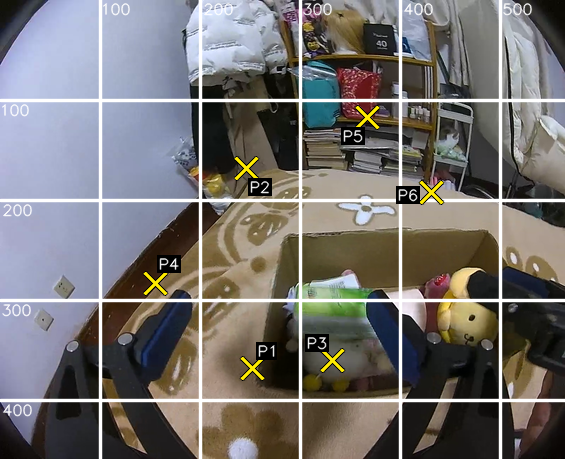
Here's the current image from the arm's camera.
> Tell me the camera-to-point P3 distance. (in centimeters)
It's roughly 14.6 centimeters from the lens.
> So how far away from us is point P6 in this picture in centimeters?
That's 41.3 centimeters.
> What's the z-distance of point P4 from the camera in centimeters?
97.8 centimeters, roughly.
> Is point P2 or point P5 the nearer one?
The nearer one is point P5.
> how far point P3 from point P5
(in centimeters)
Best guess: 104.8 centimeters.
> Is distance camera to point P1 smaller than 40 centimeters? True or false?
True
